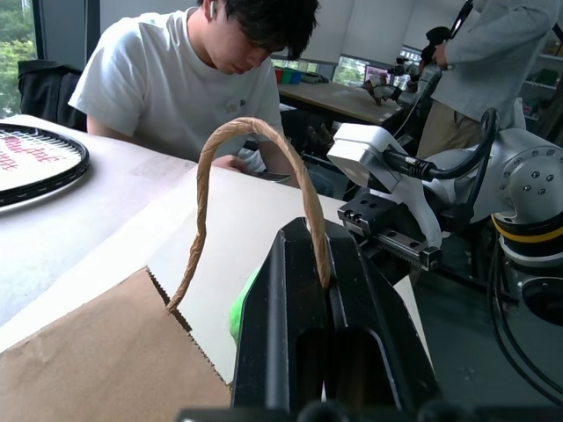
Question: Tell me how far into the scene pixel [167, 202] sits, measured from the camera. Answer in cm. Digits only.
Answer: 48.8

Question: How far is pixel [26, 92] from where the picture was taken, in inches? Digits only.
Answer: 27.8

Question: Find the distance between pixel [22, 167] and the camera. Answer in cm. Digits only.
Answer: 44.5

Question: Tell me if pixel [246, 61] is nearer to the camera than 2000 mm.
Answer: Yes.

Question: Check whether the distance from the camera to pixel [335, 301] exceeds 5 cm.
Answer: Yes.

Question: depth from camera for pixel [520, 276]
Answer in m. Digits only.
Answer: 0.321

